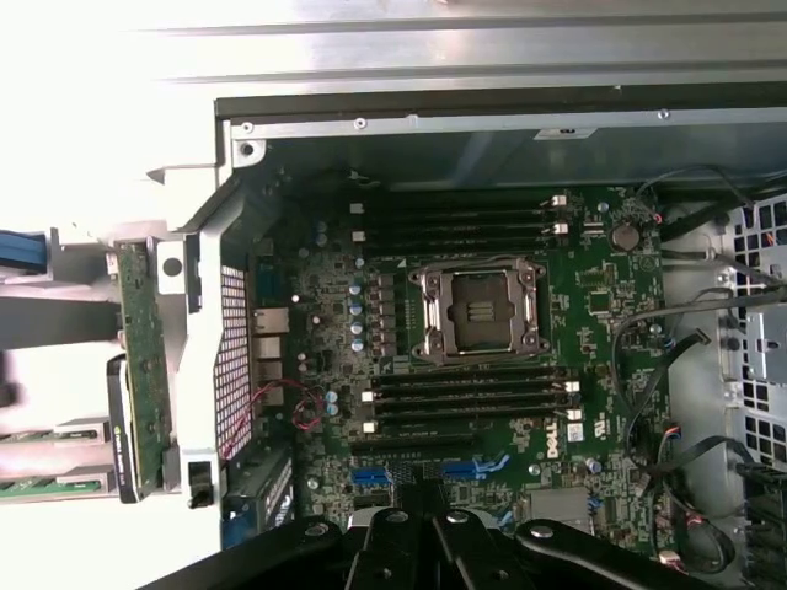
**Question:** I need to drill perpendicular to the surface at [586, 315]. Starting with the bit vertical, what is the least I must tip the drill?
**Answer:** 1°.

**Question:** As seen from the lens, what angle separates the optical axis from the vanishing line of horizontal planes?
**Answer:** 87°.

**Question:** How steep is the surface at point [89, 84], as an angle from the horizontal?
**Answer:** 0°.

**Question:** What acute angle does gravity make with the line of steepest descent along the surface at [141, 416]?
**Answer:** 3°.

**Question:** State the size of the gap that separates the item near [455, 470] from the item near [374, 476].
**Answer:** 0.038 m.

